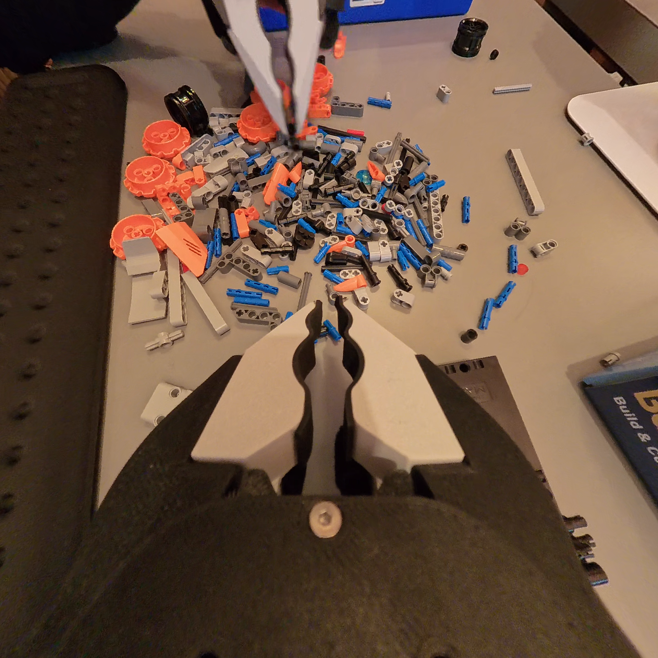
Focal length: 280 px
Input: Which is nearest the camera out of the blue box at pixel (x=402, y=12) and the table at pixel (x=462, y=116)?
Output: The table.
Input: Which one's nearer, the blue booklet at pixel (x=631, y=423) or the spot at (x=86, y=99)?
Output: The blue booklet at pixel (x=631, y=423).
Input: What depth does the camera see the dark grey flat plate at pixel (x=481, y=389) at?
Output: 14.7 cm.
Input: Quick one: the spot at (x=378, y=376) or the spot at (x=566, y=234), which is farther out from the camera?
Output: The spot at (x=566, y=234).
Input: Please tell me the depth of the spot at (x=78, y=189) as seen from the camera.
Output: 20.5 cm.
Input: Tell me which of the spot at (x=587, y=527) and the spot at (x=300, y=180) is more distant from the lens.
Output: The spot at (x=300, y=180).
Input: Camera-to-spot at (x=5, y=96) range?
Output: 24.4 cm.
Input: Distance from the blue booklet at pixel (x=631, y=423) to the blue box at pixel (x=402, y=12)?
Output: 46.7 cm.
